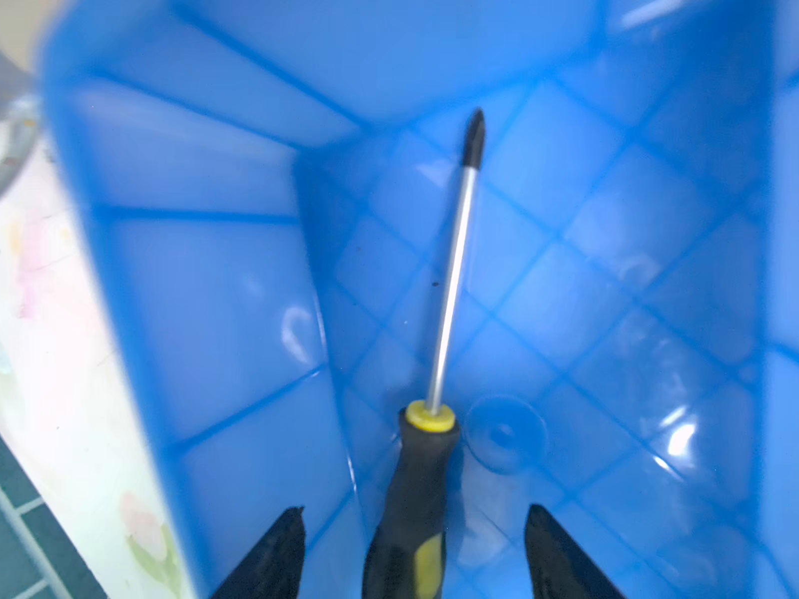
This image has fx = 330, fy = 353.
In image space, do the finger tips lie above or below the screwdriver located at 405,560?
Above.

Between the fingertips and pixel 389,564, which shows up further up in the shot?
The fingertips.

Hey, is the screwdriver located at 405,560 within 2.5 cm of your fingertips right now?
Yep.

